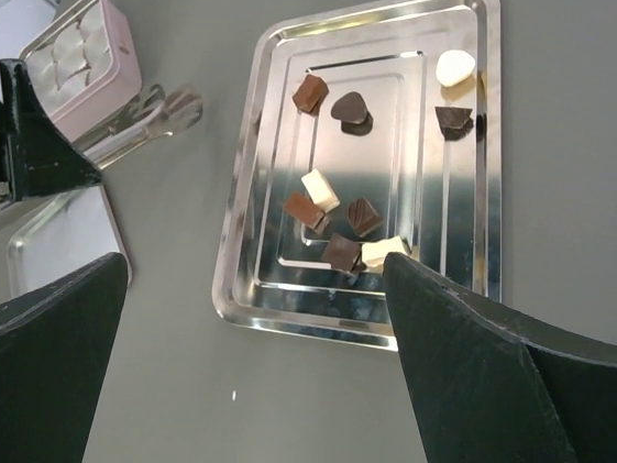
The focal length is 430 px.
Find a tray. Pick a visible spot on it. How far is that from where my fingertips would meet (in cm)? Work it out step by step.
Where the fingertips would meet: at (254, 261), depth ≈ 14.9 cm
Tray: at (432, 187), depth ≈ 37.8 cm
Ahead = object depth − fingertip depth = 37.8 − 14.9 = 22.9 cm
Right of the fingertips ≈ 15.1 cm
Down from the fingertips ≈ -3.4 cm
Distance = √(ahead² + right² + down²) = √(22.9² + 15.1² + (-3.4)²) = 27.6 cm
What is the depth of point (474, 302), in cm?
9.7
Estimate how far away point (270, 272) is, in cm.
42.5
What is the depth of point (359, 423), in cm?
34.7
